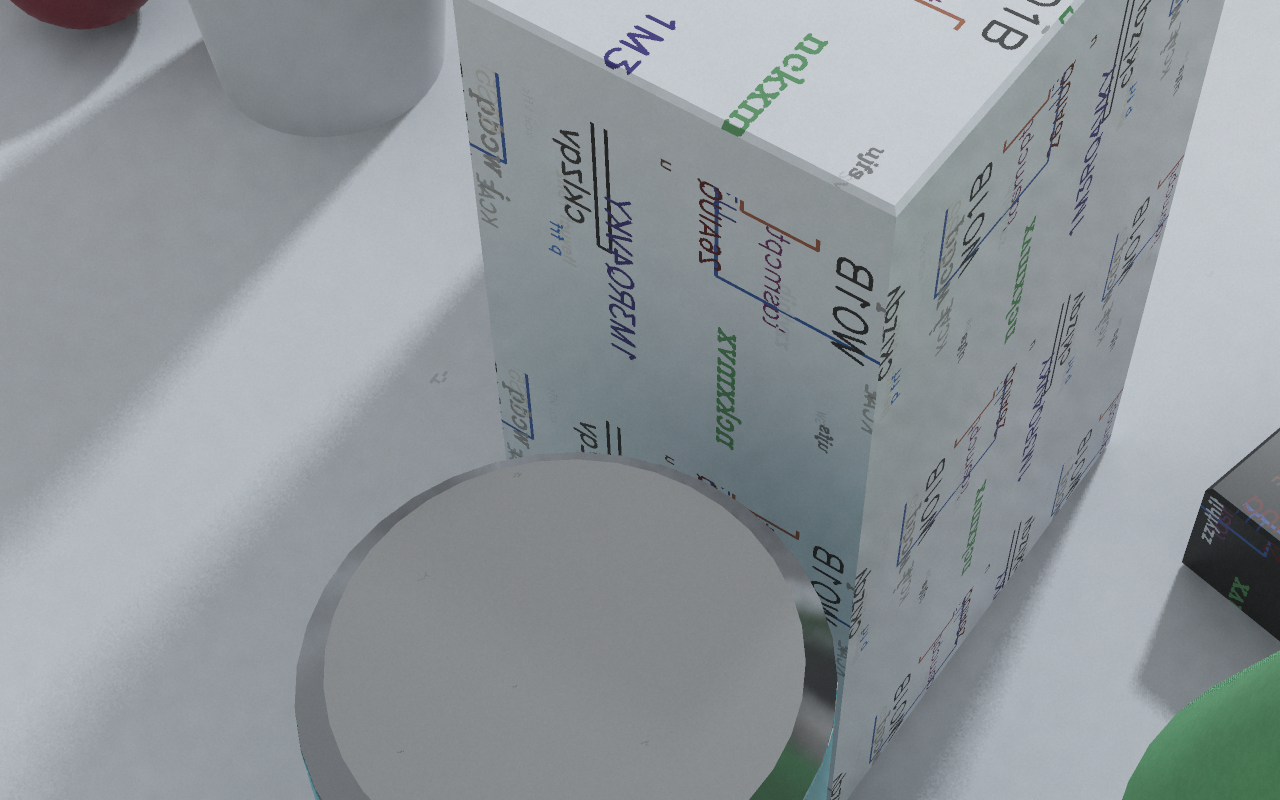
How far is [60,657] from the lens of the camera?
1.328ft

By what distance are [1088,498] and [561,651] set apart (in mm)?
186

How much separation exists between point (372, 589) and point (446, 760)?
0.084 ft

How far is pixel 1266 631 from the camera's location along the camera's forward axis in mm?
403

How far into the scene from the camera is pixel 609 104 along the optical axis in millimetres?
273

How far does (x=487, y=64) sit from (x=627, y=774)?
9.4 cm

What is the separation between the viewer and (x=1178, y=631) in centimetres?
40.4

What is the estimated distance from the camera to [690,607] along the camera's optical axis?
0.266 m

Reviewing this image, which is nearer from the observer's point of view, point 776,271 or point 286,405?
point 776,271

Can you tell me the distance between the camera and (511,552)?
27.1 centimetres

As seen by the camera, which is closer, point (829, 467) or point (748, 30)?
point (748, 30)

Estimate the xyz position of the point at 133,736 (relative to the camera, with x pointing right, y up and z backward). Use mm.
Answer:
(-92, -61, -395)

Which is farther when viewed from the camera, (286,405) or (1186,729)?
(286,405)

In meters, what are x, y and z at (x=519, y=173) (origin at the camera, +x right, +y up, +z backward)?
(-0.016, 0.031, -0.297)

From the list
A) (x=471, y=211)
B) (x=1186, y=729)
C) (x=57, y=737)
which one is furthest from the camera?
(x=471, y=211)

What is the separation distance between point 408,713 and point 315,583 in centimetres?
15.9

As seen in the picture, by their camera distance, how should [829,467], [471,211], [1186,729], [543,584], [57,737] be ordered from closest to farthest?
1. [1186,729]
2. [543,584]
3. [829,467]
4. [57,737]
5. [471,211]

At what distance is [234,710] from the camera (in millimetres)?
397

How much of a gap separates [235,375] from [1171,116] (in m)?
0.198

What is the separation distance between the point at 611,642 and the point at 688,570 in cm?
1.4

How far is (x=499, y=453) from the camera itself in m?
0.431

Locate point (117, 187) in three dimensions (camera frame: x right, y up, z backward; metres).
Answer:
(-0.114, 0.046, -0.476)

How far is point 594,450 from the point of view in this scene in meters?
0.339
